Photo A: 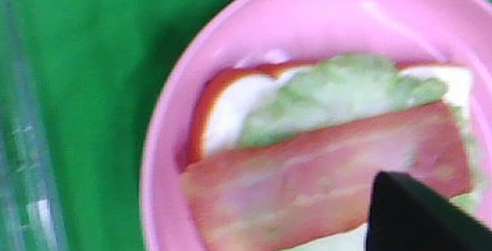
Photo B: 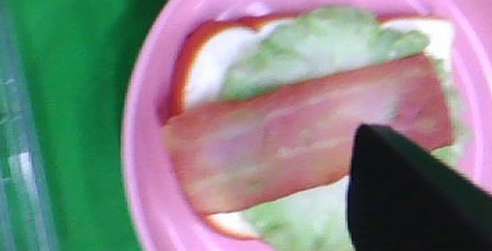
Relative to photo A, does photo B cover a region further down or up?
Down.
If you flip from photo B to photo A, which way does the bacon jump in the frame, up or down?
Down.
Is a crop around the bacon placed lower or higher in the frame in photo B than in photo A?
Higher.
